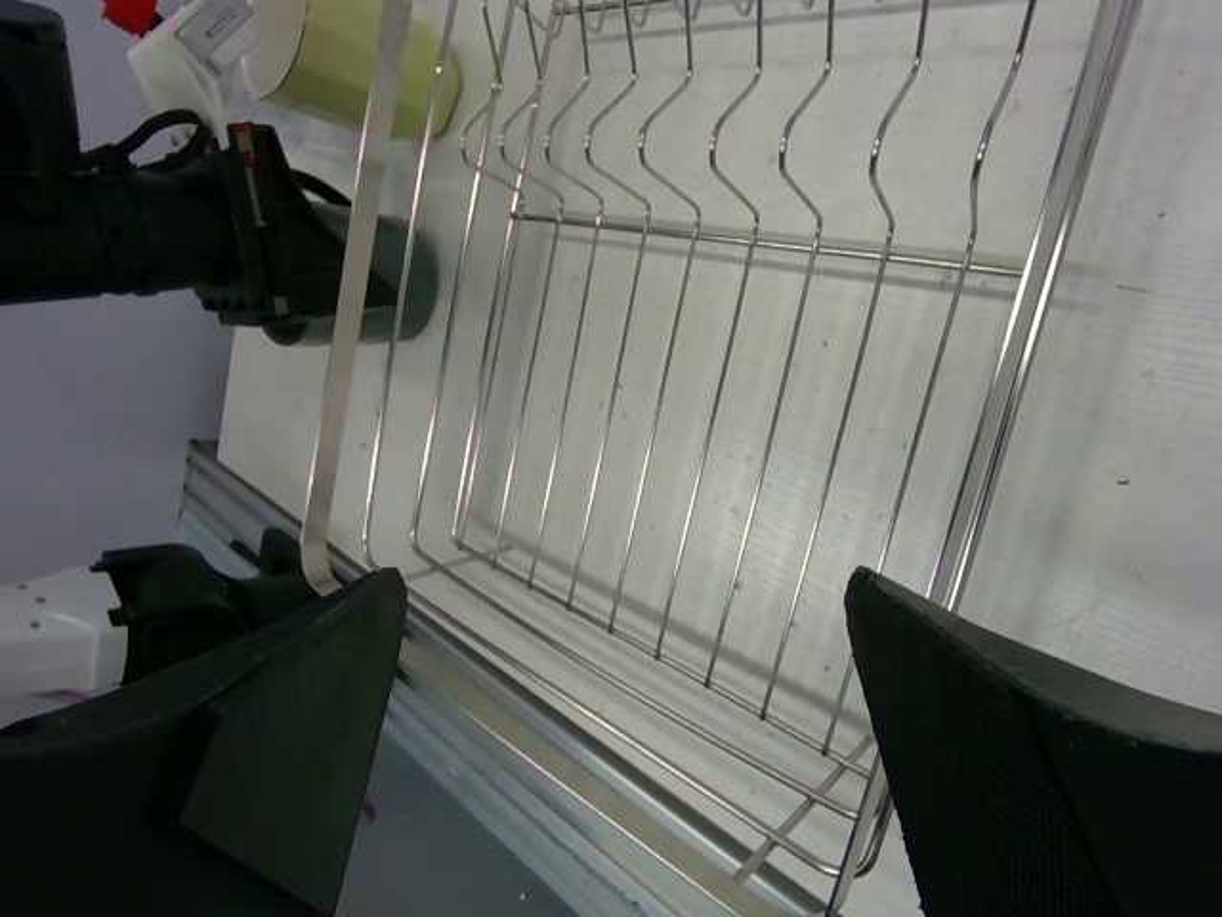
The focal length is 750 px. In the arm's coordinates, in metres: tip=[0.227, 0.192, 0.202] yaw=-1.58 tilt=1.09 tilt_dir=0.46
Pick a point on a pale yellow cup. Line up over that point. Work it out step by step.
Pale yellow cup: at (354, 67)
Where the gripper would land: (936, 529)
Error right in the picture ≈ -0.290 m
Error up in the picture ≈ 0.257 m
Picture right, in the arm's axes = (cos(yaw), sin(yaw)) = (cos(-1.58), sin(-1.58)) = (-0.009, -1.000)
Picture up, in the arm's axes = (-sin(yaw), cos(yaw)) = (1.000, -0.009)
Move = error right × picture right + error up × picture up = -0.290 × (-0.009, -1.000) + 0.257 × (1.000, -0.009) = (0.260, 0.288) m
Goal = tip + move = (0.227, 0.192) + (0.260, 0.288) = (0.487, 0.480) m
Distance to move = √(0.260² + 0.288²) = 0.388 m
Lined up before moving (within 0.02 m)? 0.388 ≥ 0.02, so no
